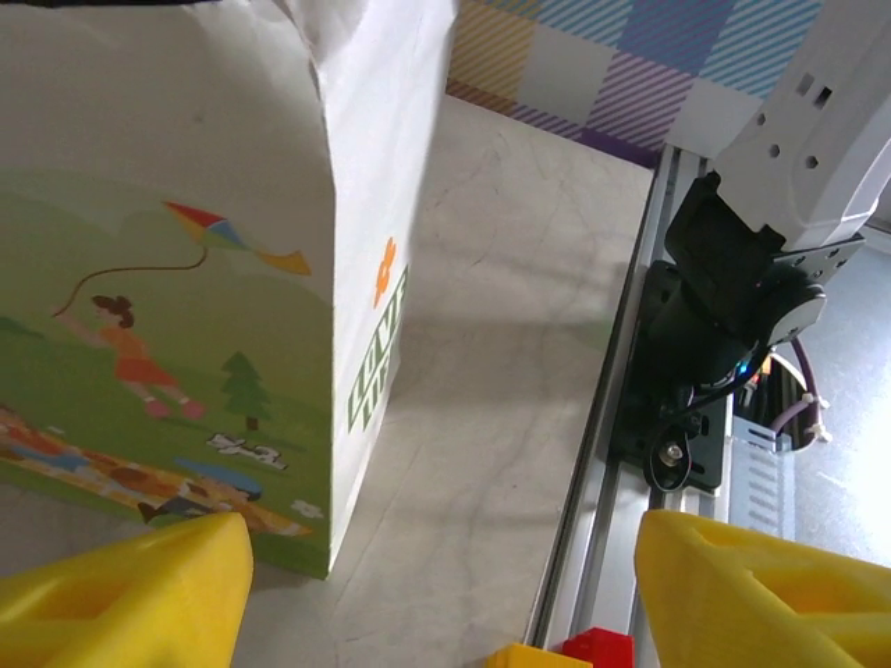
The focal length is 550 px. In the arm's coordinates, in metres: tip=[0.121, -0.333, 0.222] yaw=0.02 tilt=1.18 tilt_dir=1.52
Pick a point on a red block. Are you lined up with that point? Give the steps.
Red block: at (599, 647)
Where the gripper would land if lowered straight down: below the image
Error right in the image ~ 0.102 m
Error up in the image ~ 0.021 m
Image right, in the arm's axes = (cos(yaw), sin(yaw)) = (cos(0.02), sin(0.02)) = (1.000, 0.020)
Image up, in the arm's axes = (-sin(yaw), cos(yaw)) = (-0.020, 1.000)
Move = error right * image right + error up * image up = 0.102 * (1.000, 0.020) + 0.021 * (-0.020, 1.000) = (0.102, 0.023) m
Goal = tip + move = (0.121, -0.333) + (0.102, 0.023) = (0.223, -0.310) m
Length of the move = sqrt(0.102**2 + 0.023**2) = 0.105 m
Lined up (within 0.02 m)? 0.105 >= 0.02, so no
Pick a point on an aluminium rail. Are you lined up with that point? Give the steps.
Aluminium rail: at (599, 475)
Where the gripper would land if lowered straight down: below the image
Error right in the image ~ 0.133 m
Error up in the image ~ 0.123 m
Image right, in the arm's axes = (cos(yaw), sin(yaw)) = (cos(0.02), sin(0.02)) = (1.000, 0.020)
Image up, in the arm's axes = (-sin(yaw), cos(yaw)) = (-0.020, 1.000)
Move = error right * image right + error up * image up = 0.133 * (1.000, 0.020) + 0.123 * (-0.020, 1.000) = (0.131, 0.126) m
Goal = tip + move = (0.121, -0.333) + (0.131, 0.126) = (0.252, -0.207) m
Length of the move = sqrt(0.131**2 + 0.126**2) = 0.182 m
Lined up (within 0.02 m)? 0.182 >= 0.02, so no
